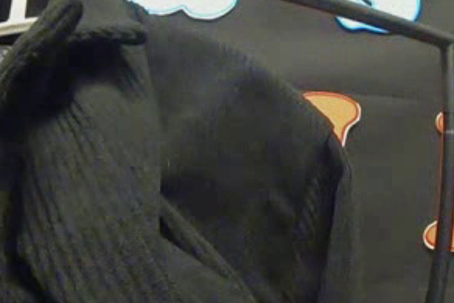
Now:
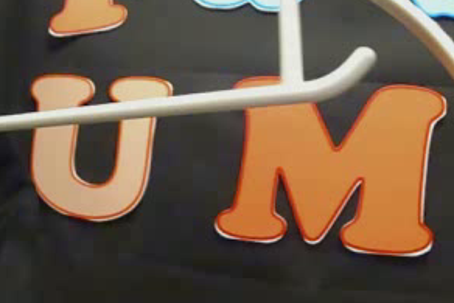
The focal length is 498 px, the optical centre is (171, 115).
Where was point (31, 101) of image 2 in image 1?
out of view
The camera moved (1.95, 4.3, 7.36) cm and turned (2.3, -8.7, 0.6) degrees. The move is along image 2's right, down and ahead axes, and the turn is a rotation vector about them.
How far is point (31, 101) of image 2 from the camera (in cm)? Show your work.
In image 1: out of view, so can't triangulate
Depth: about 118.3 cm
